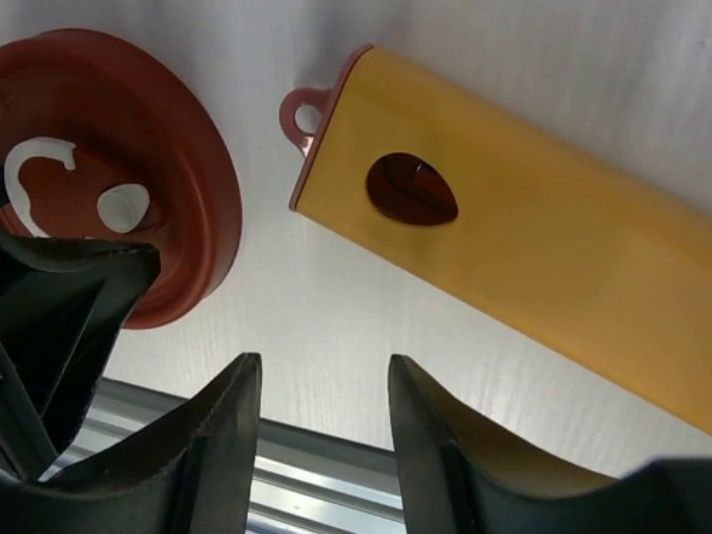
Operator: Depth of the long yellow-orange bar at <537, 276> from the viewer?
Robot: approx. 15.5 centimeters
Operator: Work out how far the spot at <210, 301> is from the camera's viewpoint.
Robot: approx. 23.2 centimeters
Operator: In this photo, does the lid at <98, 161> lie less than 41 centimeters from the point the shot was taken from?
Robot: yes
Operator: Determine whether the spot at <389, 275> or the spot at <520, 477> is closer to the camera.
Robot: the spot at <520, 477>
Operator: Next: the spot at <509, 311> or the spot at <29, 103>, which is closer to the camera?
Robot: the spot at <509, 311>
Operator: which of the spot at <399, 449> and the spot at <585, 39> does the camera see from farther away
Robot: the spot at <585, 39>
